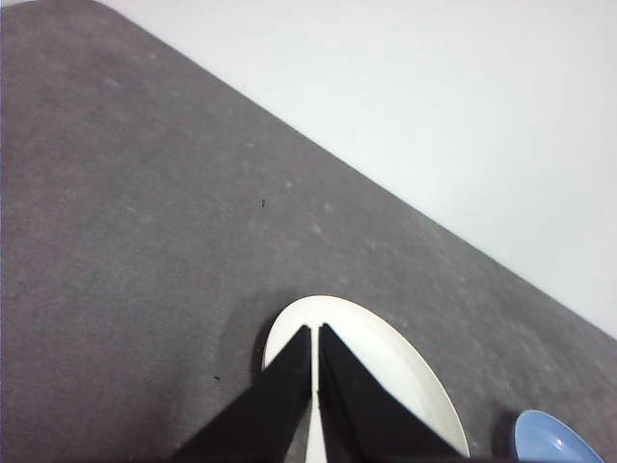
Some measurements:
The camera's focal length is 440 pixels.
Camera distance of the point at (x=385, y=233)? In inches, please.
26.0
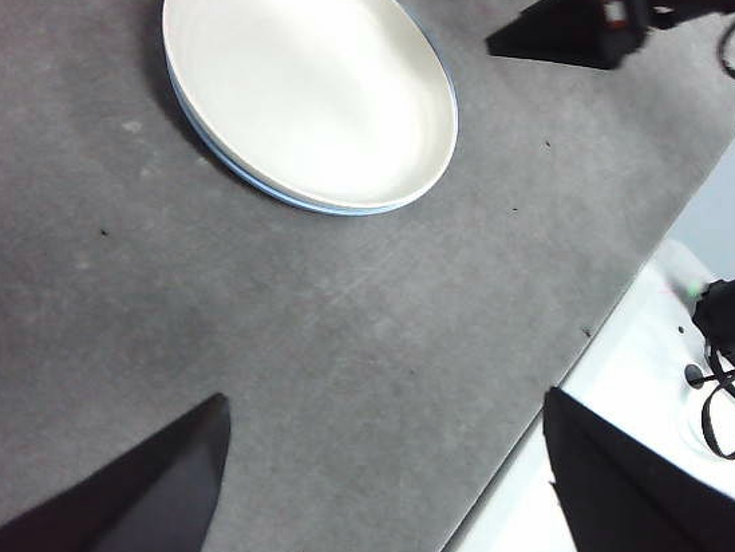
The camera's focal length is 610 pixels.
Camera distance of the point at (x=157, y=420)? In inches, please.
12.3
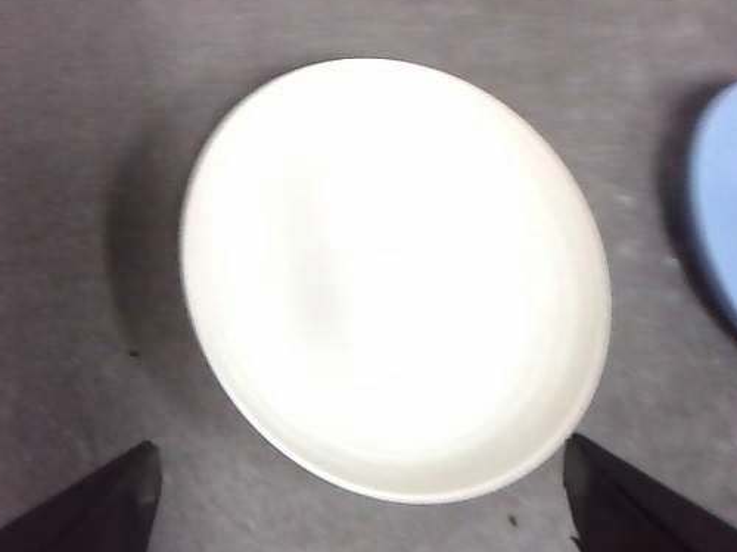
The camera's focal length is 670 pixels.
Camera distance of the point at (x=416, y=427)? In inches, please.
11.8
